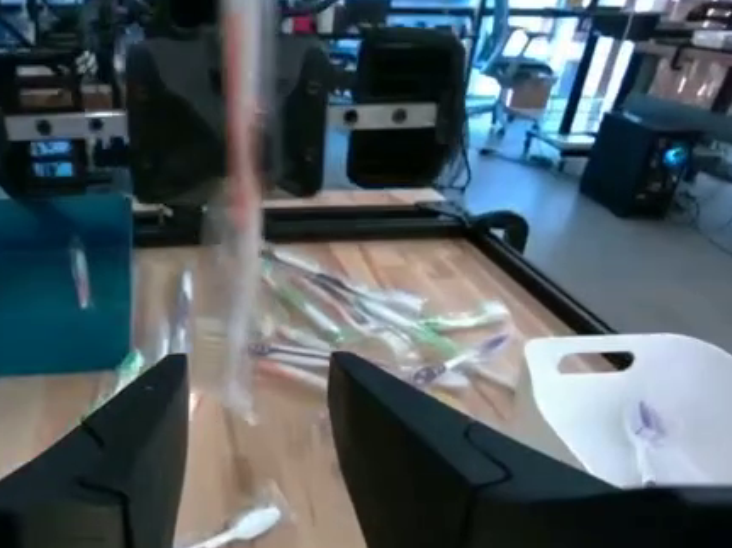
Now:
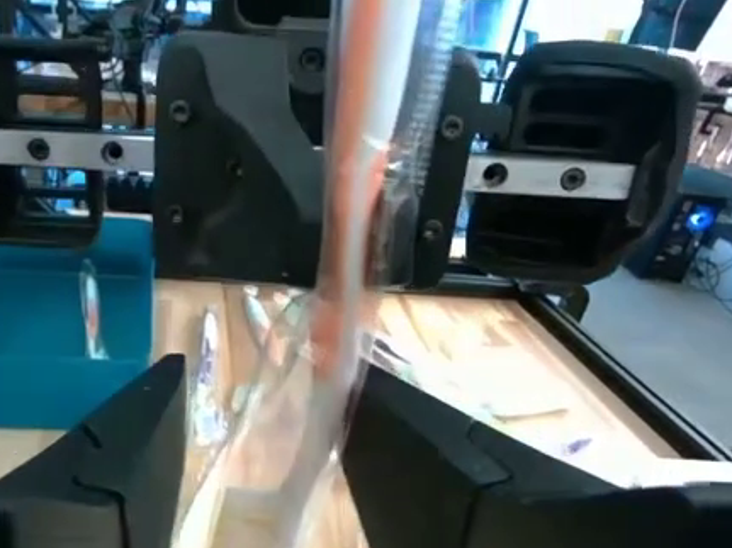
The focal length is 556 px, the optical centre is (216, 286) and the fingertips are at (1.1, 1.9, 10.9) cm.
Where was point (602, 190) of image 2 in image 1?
[418, 122]
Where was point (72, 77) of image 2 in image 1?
[51, 75]
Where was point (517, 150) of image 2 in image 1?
[365, 100]
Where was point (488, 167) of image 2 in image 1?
[346, 112]
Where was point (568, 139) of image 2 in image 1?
[396, 90]
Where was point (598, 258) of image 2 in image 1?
[423, 168]
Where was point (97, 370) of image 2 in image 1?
[91, 319]
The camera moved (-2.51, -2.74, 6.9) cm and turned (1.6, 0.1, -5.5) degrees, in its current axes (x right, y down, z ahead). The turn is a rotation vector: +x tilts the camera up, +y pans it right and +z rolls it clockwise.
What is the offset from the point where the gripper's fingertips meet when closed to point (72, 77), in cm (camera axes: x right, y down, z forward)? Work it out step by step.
Match in image 1: (51, 75)
Lens distortion: small
Without the rotation = (51, 75) rotated by (-1.6, -0.1, 5.5) degrees = (72, 78)
Shift in y = 78 - 77 = 1 px, too small to triangulate
Depth by eye ~ 15.5 cm
Right of the camera = (x - centre x) * depth / focal length = (72 - 216) * 15.5 / 556 = -4.0 cm
Down from the camera = (y - centre y) * depth / focal length = (77 - 286) * 15.5 / 556 = -5.8 cm
From the fingertips = (right, down, depth) - fingertips = (-4.0, -5.8, 15.5) - (1.1, 1.9, 10.9) = (-5.1, -7.7, 4.6) cm
Between the fingers? no
